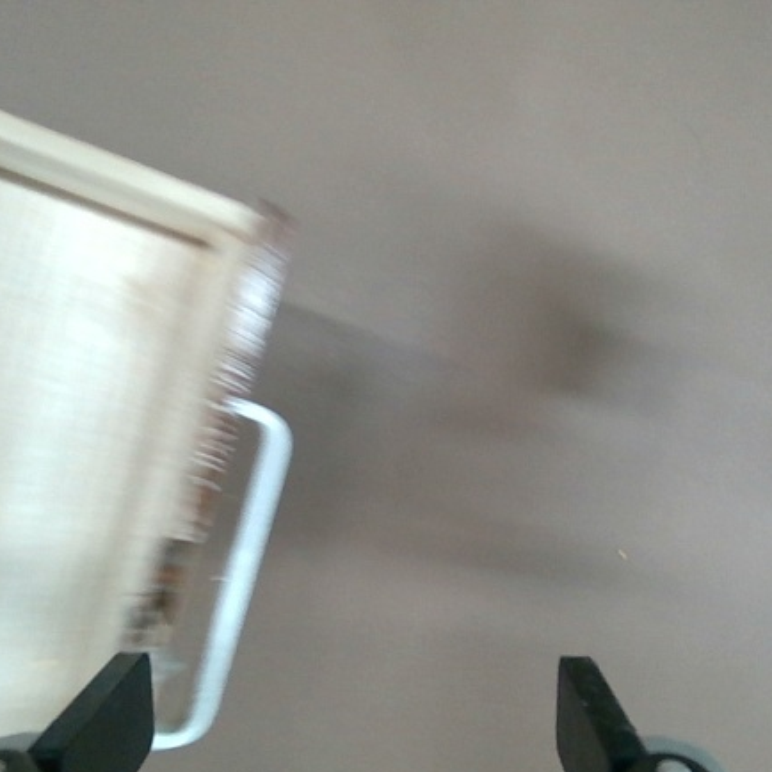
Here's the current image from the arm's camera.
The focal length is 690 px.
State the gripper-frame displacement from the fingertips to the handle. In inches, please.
The move that takes the tool tip to the handle, in its own frame, is 2.9 in left, 0.8 in up and 11.9 in forward.
